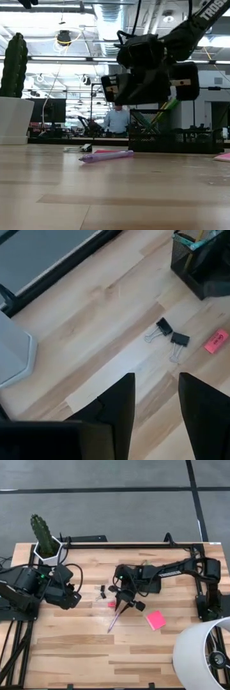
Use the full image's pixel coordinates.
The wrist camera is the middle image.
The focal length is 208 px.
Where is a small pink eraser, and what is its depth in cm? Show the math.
Position in the image: (214, 340)
Edges: (207, 351), (225, 330)
Size in pixels = sqrt((225 - 207)^2 + (351 - 330)^2) = 28 px
True size ≈ 5.5 cm
Distance = focal length * true size / size in pixels = 208 * 5.5 / 28 = 40.9 cm
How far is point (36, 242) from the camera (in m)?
1.565
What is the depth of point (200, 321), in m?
0.417
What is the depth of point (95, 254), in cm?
48.1
